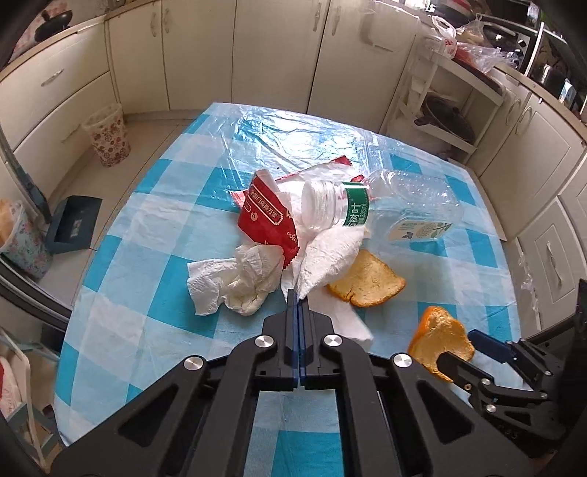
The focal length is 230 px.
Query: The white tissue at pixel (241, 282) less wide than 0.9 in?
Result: nope
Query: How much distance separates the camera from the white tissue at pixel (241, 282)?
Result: 15.1 cm
